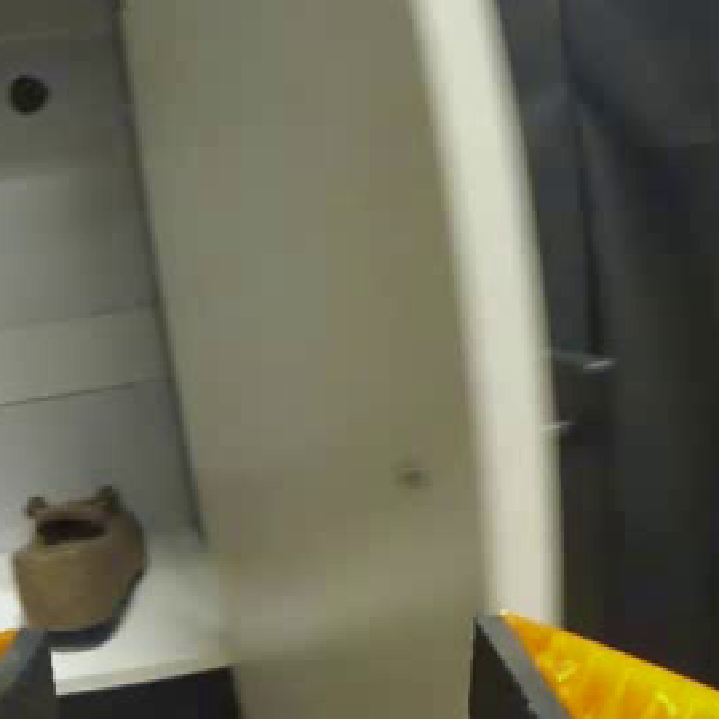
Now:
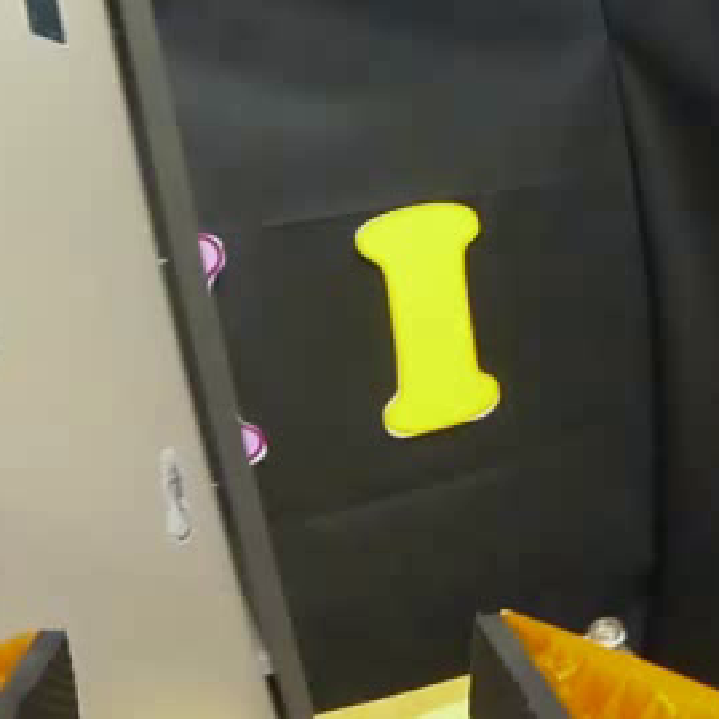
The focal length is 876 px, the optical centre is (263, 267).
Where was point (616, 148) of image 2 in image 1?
[564, 190]
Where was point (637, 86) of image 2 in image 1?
[589, 133]
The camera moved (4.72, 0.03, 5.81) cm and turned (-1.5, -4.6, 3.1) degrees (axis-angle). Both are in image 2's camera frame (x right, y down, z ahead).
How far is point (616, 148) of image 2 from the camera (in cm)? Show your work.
Same point in image 1: (564, 190)
Lens distortion: too large to triangulate
Estimated depth ~ 117.1 cm
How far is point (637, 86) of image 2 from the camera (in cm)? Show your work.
Same point in image 1: (589, 133)
Lens distortion: too large to triangulate
Estimated depth ~ 115.7 cm
